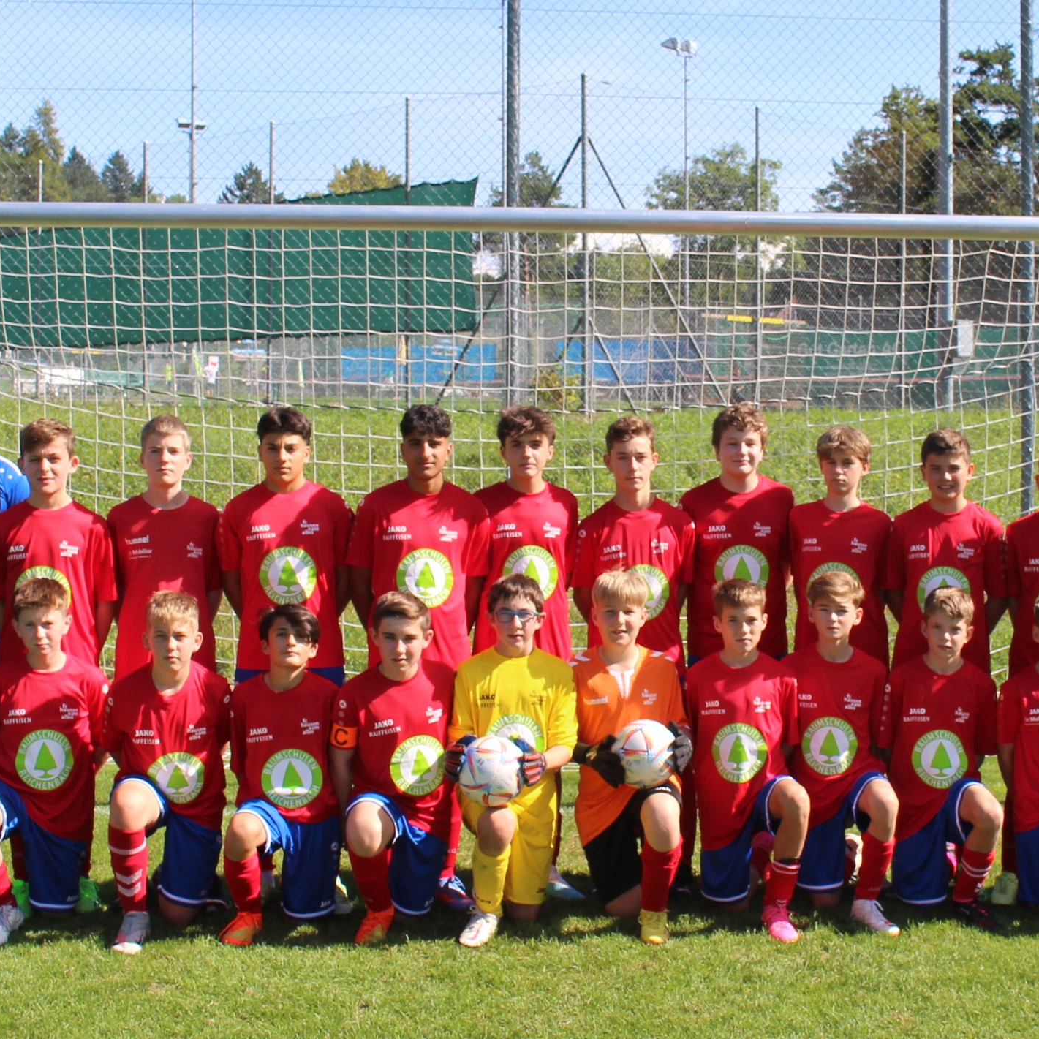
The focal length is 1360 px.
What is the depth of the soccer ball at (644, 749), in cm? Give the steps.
Endpoints: (644, 719), (644, 787)
Real span ≈ 19.3 cm
Apparent span = 787 - 719 = 68 px
Depth = focal length * real span / apparent span = 1360 * 19.3 / 68 = 386.0 cm
